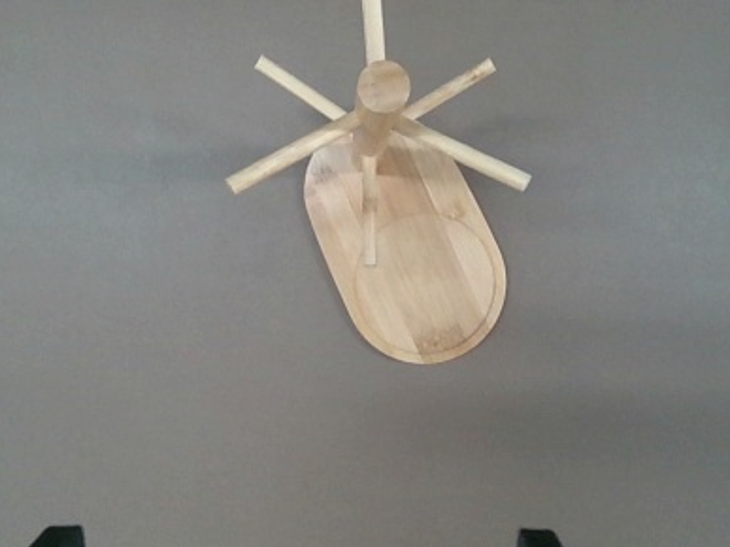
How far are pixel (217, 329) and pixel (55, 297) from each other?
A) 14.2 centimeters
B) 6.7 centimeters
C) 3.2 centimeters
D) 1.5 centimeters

A

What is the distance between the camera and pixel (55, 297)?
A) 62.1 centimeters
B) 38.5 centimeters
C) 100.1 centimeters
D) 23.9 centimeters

A

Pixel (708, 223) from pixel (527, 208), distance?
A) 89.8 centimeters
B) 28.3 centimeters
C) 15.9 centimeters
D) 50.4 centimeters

C

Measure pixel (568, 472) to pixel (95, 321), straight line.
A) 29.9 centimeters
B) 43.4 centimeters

B

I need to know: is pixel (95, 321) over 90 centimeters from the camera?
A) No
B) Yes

A

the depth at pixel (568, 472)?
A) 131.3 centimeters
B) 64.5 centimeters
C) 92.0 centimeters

B

